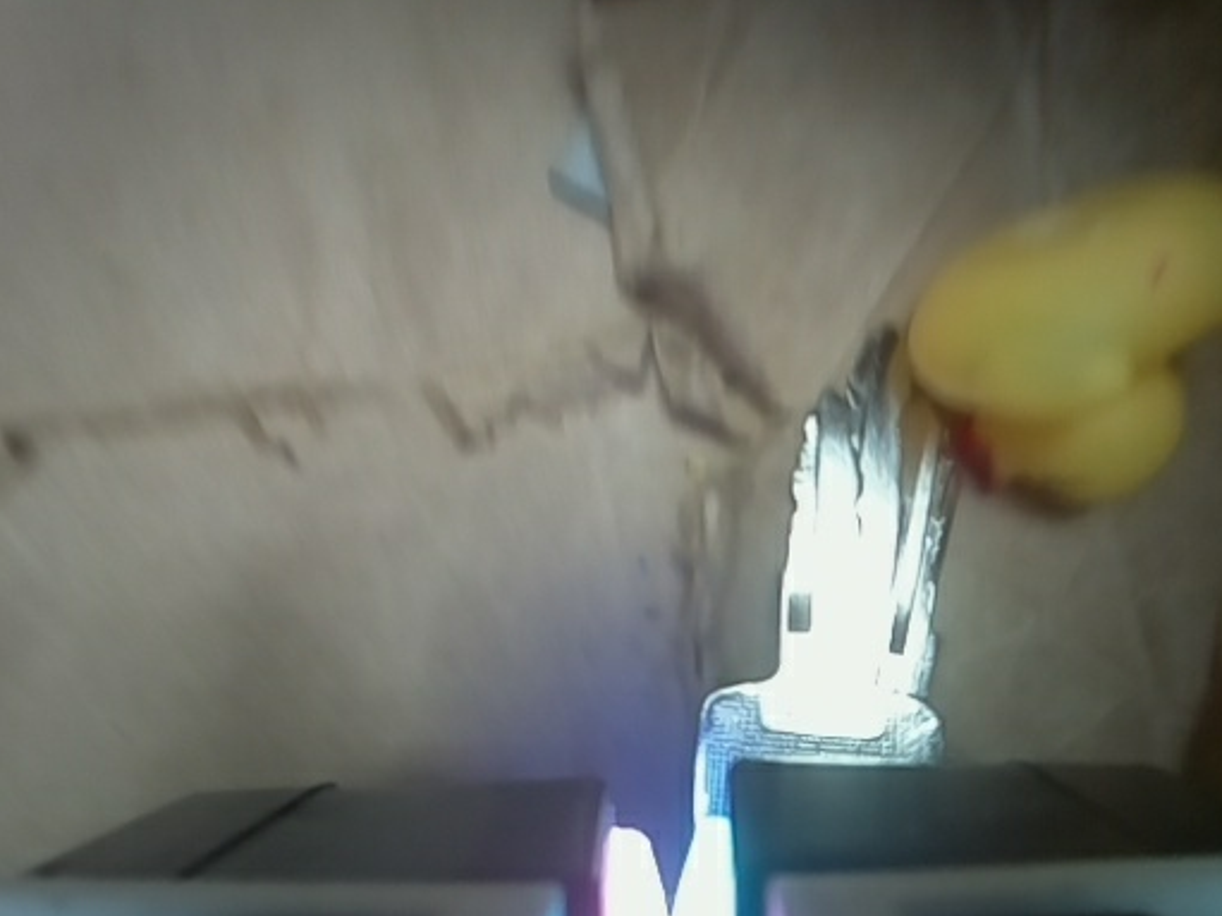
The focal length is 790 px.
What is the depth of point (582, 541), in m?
0.085
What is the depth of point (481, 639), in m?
0.082
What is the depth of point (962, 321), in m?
0.077
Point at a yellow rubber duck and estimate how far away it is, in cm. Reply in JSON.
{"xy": [1048, 338], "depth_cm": 6.9}
